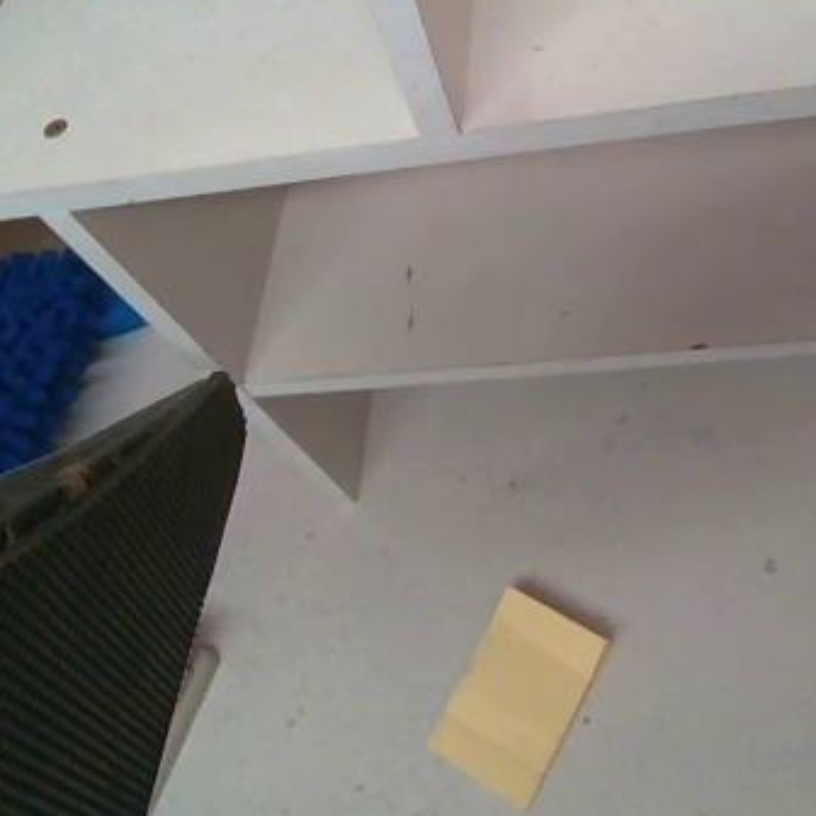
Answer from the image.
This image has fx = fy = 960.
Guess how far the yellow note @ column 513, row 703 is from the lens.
Maybe 41.1 centimeters.

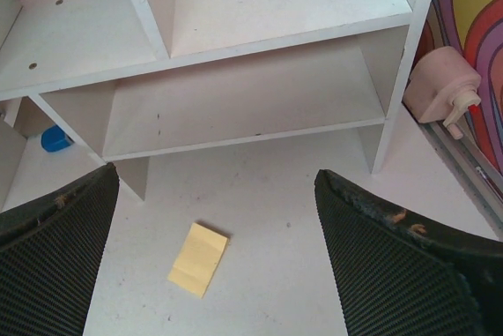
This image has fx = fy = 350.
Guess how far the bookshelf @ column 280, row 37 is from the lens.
Maybe 26.2 centimeters.

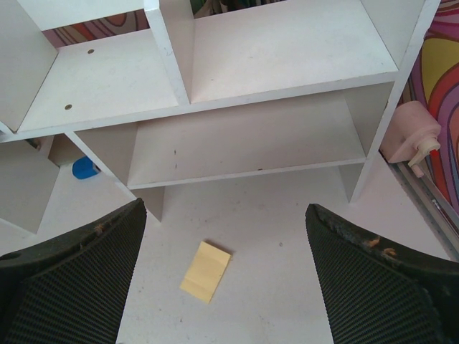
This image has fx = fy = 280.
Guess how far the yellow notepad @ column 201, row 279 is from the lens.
Maybe 41.6 centimeters.

